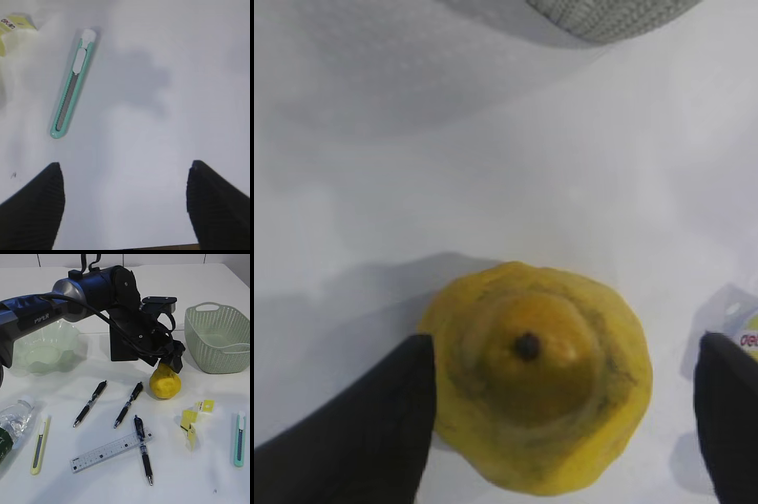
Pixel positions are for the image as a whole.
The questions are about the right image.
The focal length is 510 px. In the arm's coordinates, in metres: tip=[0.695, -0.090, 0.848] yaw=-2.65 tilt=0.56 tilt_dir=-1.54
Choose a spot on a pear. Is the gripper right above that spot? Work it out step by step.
Pear: at (536, 379)
Where the gripper would land: (566, 370)
Error right in the image ≈ -0.009 m
Error up in the image ≈ -0.001 m
Image right, in the arm's axes = (cos(yaw), sin(yaw)) = (cos(-2.65), sin(-2.65)) = (-0.882, -0.472)
Image up, in the arm's axes = (-sin(yaw), cos(yaw)) = (0.472, -0.882)
Move = error right × image right + error up × image up = -0.009 × (-0.882, -0.472) + (-0.001) × (0.472, -0.882) = (0.007, 0.005) m
Target = tip + move = (0.695, -0.090) + (0.007, 0.005) = (0.702, -0.085) m
Length of the move = √(0.007² + 0.005²) = 0.009 m
Lined up (within 0.02 m)? 0.009 < 0.02, so yes
